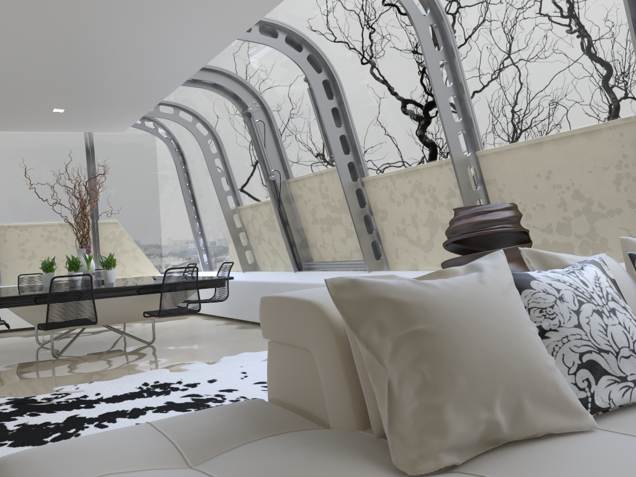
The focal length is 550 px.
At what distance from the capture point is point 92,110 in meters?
6.85

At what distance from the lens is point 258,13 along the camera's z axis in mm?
4367

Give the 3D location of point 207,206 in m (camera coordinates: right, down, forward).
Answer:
(-1.90, -0.55, 9.51)

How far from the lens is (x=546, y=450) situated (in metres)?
1.31

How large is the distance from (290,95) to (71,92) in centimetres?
242

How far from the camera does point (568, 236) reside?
418 centimetres

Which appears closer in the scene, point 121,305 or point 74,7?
point 74,7

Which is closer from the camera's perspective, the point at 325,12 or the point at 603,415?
the point at 603,415

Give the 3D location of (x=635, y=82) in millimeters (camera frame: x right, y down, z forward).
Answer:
(2029, -1000, 3525)

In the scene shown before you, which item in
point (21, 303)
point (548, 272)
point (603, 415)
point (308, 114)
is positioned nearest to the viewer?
point (603, 415)

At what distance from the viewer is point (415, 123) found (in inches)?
201

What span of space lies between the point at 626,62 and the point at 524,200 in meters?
1.23

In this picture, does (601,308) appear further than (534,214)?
No

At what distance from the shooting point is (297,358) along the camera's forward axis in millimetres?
1883

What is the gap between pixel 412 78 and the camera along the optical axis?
4967 millimetres

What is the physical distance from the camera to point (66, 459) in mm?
1439

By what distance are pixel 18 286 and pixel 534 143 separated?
21.6ft

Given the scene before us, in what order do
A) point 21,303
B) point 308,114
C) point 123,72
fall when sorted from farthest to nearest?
point 308,114, point 123,72, point 21,303

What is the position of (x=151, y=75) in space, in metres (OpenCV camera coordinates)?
(-1.72, -1.68, 5.68)

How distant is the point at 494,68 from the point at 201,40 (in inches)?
98.0

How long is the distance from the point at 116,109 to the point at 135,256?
3.54 metres

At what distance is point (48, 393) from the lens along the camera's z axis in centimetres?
435

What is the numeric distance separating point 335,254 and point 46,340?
13.6ft
